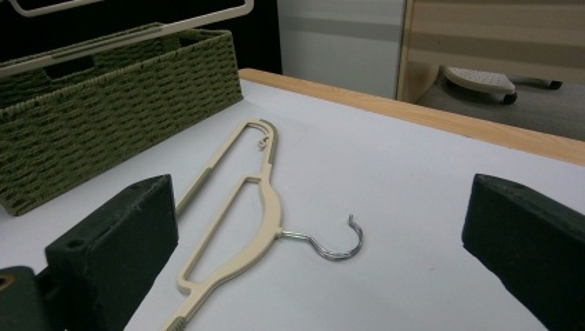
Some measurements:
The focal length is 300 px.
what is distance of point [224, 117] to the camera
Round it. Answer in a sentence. Its depth is about 20 inches.
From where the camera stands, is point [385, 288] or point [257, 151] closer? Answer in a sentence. Point [385, 288] is the nearer one.
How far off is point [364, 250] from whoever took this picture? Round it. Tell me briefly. About 11 inches.
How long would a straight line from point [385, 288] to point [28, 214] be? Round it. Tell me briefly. About 16 inches, straight-line.
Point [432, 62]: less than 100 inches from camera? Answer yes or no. yes
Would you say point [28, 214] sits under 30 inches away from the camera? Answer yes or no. yes
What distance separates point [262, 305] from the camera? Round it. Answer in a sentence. That's 10 inches.
